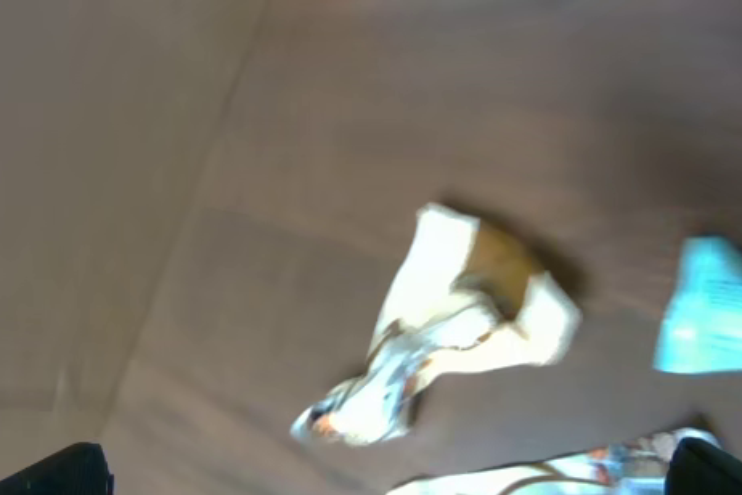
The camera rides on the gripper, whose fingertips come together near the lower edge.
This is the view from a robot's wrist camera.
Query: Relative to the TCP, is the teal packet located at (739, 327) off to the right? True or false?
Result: True
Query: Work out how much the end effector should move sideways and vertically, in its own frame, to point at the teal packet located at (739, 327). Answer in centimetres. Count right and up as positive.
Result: (22.3, -7.9)
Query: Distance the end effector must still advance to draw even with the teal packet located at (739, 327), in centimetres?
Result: 18.9
